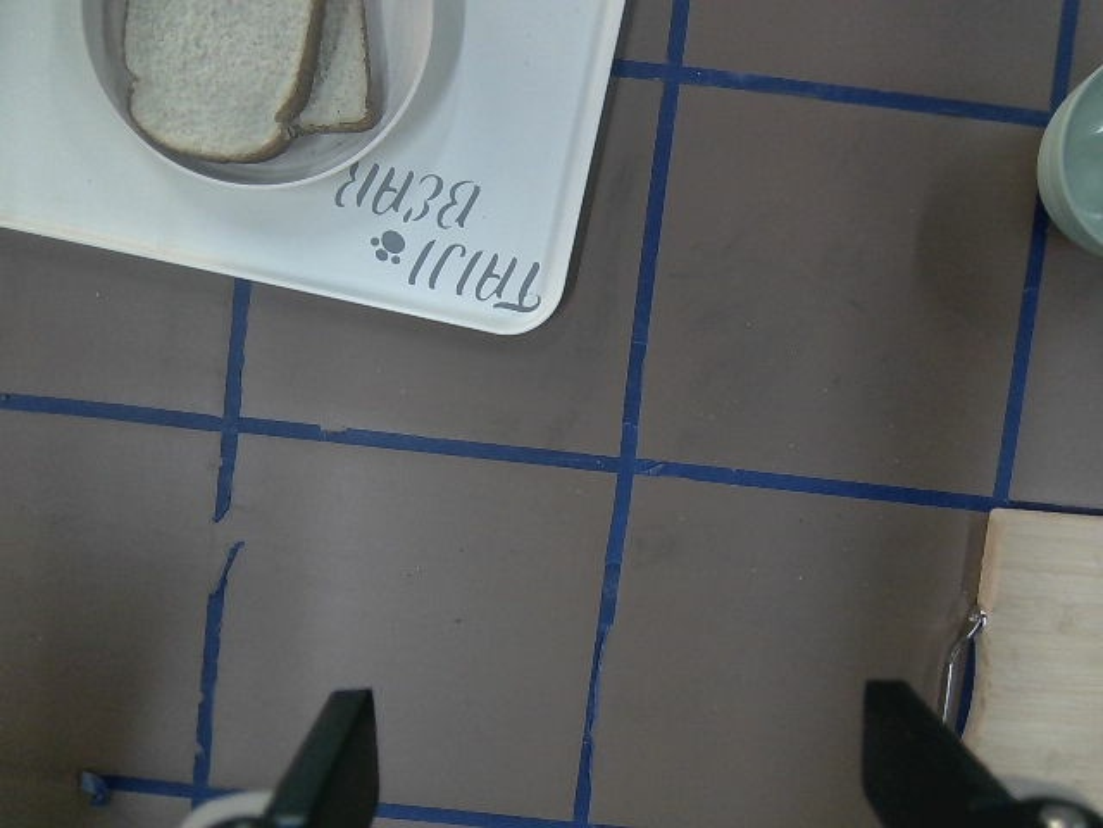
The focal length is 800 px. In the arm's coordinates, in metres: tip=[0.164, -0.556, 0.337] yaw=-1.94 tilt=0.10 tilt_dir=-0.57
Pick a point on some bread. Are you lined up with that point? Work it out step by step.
Bread: at (219, 68)
Going straight down, the gripper lands at: (566, 498)
Gap right in the picture: about -0.189 m
Gap up in the picture: about 0.250 m
Picture right, in the arm's axes = (cos(yaw), sin(yaw)) = (cos(-1.94), sin(-1.94)) = (-0.361, -0.933)
Picture up, in the arm's axes = (-sin(yaw), cos(yaw)) = (0.933, -0.361)
Move = gap right * picture right + gap up * picture up = -0.189 * (-0.361, -0.933) + 0.250 * (0.933, -0.361) = (0.301, 0.086) m
Goal = tip + move = (0.164, -0.556) + (0.301, 0.086) = (0.465, -0.470) m
Length of the move = sqrt(0.301^2 + 0.086^2) = 0.313 m
Lined up (within 0.02 m)? 0.313 >= 0.02, so no
